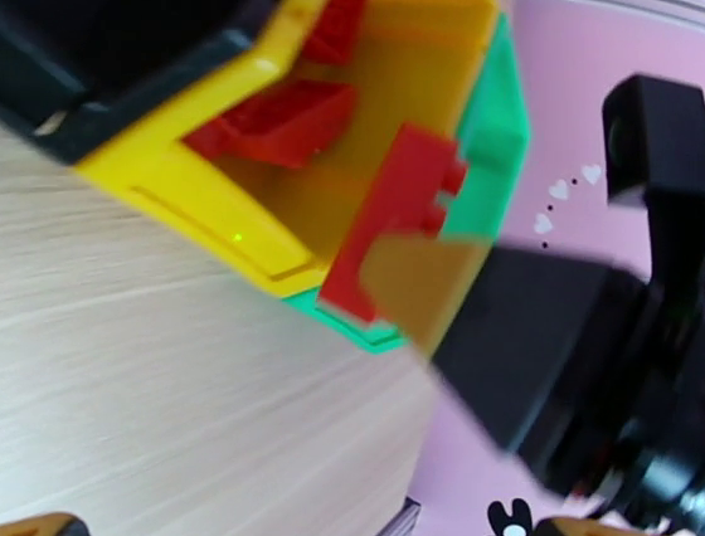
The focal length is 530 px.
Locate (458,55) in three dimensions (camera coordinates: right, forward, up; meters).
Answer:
(0.052, 0.232, 0.100)

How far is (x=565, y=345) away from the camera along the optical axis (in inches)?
5.01

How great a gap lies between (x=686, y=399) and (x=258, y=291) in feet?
0.68

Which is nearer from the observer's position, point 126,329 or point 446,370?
point 446,370

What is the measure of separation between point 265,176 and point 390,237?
4.24 inches

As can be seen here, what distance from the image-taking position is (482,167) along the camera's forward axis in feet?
1.13

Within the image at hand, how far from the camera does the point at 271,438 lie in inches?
12.56

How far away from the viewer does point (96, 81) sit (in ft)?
0.37

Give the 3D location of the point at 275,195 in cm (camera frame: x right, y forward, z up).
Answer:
(-3.6, 24.3, 3.4)

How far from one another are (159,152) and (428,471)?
67.4 centimetres

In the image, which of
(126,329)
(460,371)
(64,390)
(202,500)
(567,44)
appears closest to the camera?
(460,371)

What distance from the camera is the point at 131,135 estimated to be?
0.12 m

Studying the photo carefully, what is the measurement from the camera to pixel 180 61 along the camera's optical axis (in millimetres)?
112

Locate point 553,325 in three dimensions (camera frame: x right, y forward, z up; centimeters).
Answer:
(5.2, 12.8, -1.4)

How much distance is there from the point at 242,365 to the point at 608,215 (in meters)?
0.47

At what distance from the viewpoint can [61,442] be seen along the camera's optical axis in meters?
0.18

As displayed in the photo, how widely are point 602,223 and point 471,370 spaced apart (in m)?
0.51

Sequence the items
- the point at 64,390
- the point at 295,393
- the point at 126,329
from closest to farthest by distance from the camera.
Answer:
1. the point at 64,390
2. the point at 126,329
3. the point at 295,393

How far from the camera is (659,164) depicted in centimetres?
14.9

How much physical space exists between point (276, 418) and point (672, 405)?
9.73 inches

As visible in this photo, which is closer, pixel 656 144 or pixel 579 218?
pixel 656 144

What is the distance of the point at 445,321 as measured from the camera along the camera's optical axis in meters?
0.13
